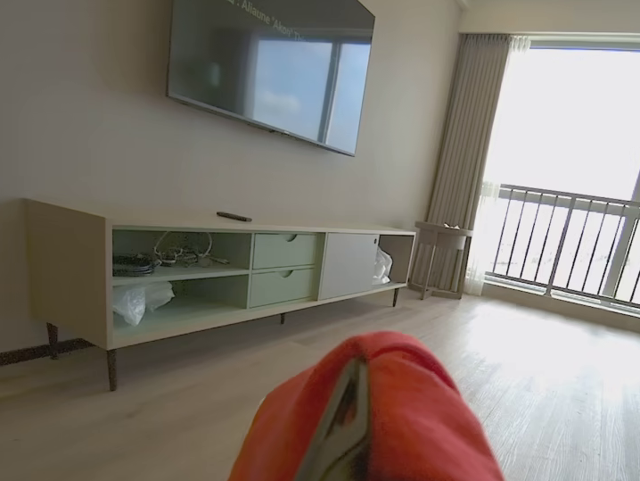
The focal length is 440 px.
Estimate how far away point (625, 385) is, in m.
2.01
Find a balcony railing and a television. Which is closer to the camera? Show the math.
Balcony railing: pixel (620, 252), depth: about 319.9 cm
Television: pixel (272, 33), depth: about 175.7 cm
Compare the depths: 175.7 < 319.9
Answer: television
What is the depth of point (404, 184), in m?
3.14
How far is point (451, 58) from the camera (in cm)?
328.2
